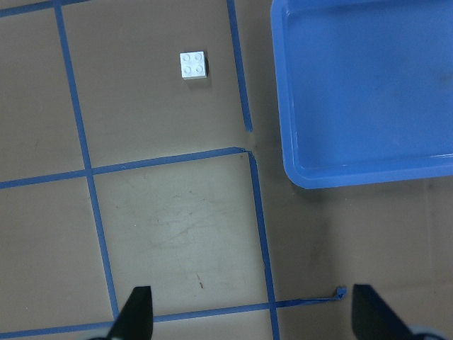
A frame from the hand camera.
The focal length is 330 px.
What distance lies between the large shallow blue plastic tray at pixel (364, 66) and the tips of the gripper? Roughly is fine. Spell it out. Three hundred ninety-one millimetres
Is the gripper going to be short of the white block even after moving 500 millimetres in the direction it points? No
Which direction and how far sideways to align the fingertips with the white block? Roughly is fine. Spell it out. Left sixty-one millimetres
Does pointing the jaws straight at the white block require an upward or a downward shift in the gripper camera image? Up
